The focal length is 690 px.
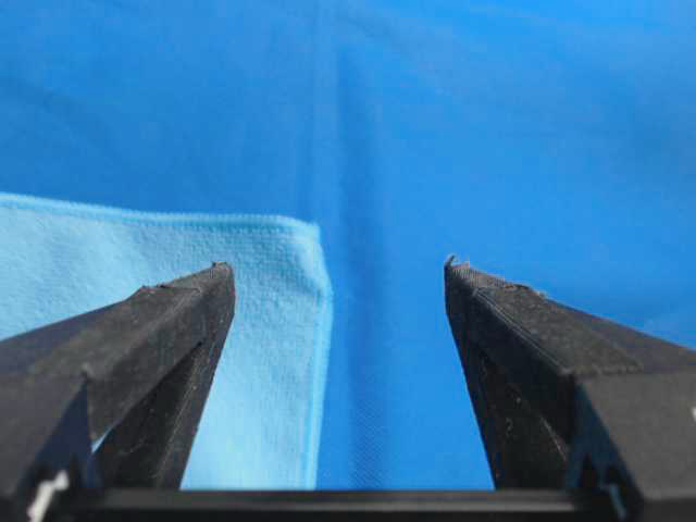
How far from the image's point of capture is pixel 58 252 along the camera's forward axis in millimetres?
249

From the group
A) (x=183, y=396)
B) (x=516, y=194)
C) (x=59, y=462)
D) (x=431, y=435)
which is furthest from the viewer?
(x=516, y=194)

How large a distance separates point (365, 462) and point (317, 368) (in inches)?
1.47

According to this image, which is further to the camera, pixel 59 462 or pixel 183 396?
pixel 183 396

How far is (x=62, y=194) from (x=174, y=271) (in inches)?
2.35

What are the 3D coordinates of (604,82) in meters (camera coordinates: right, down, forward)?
(0.139, -0.091, 0.358)

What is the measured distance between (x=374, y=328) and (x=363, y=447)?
0.151 ft

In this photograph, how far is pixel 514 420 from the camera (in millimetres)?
130

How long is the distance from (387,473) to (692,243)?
18.2 cm

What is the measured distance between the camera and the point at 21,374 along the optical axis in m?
0.092

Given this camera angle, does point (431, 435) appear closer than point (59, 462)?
No

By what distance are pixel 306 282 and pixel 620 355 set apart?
6.63 inches

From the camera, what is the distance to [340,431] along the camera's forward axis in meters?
0.244

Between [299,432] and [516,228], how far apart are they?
13.3 centimetres

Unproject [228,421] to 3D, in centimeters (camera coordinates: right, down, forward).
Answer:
(-3.6, 5.6, 23.6)

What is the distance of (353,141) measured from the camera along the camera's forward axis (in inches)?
12.26

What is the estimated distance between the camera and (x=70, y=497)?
0.283 ft

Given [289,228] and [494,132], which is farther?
[494,132]

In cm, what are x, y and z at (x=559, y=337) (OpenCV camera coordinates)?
(3.5, 1.3, 10.8)

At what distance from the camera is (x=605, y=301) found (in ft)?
0.956

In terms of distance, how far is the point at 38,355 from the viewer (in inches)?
3.88

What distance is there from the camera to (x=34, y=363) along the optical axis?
0.311 feet

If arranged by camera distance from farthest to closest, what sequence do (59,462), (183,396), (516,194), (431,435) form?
(516,194)
(431,435)
(183,396)
(59,462)
